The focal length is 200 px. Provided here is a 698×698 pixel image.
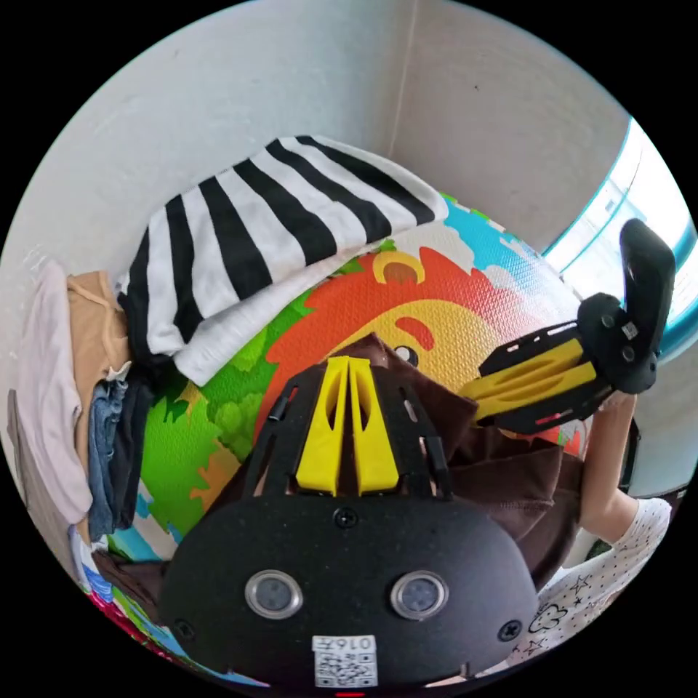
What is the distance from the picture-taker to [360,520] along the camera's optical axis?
4.5 centimetres

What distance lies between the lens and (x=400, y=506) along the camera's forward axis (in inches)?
1.88

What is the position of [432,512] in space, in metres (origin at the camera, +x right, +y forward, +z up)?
(0.023, 0.045, -0.045)

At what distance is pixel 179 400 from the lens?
6.13 inches

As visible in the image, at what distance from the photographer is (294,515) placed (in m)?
0.045

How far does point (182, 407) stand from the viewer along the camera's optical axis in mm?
153

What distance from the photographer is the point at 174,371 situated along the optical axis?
164mm

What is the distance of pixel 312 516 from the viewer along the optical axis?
0.045m

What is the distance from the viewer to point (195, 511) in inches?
4.76

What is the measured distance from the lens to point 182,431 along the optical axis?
145mm

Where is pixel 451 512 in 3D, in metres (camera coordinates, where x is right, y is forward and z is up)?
(0.029, 0.044, -0.045)

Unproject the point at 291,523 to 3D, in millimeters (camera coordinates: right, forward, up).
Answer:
(-16, 43, -46)
